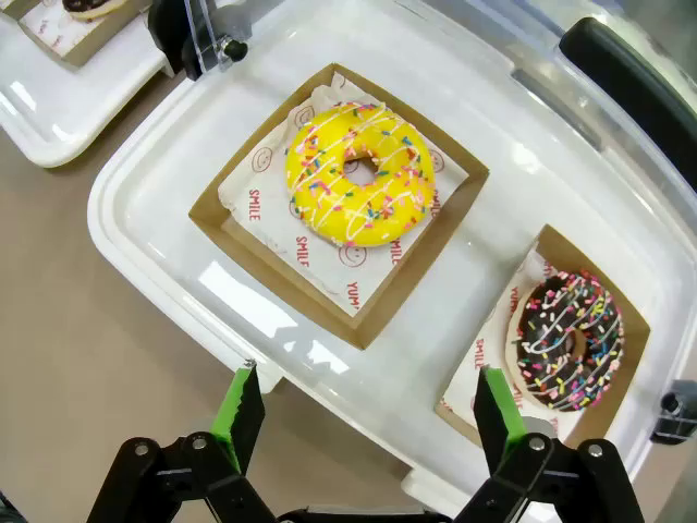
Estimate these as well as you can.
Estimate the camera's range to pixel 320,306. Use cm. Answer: 23.7
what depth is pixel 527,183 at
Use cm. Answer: 27.6
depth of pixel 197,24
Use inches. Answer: 7.5
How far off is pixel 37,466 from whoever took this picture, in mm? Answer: 209
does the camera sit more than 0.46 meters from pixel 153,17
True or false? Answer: False
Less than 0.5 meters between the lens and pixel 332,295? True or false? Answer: True
